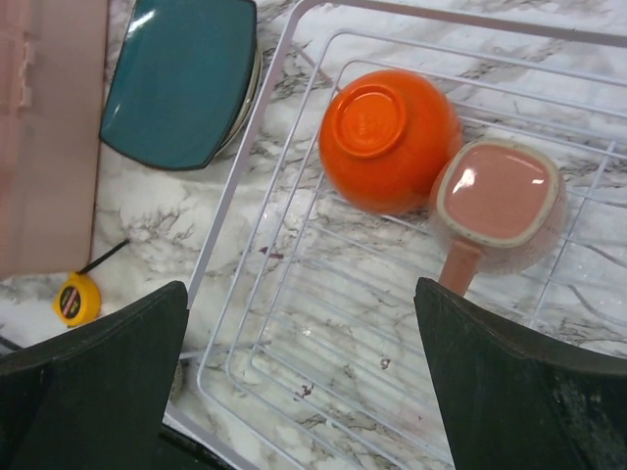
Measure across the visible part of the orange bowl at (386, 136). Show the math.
Real size ≈ 9.9 cm
Edge pixels: (349, 200), (424, 79)
Size in the image = √((424 - 349)² + (200 - 79)²) = 142 px
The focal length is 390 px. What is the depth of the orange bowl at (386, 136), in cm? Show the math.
Depth = focal length · real size / size in the image = 390 · 9.9 / 142 = 27.2 cm
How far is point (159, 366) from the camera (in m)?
0.118
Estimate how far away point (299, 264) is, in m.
0.364
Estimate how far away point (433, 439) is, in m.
0.304
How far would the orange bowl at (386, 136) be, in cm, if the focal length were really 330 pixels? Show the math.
Depth = focal length · real size / size in the image = 330 · 9.9 / 142 = 23.0 cm
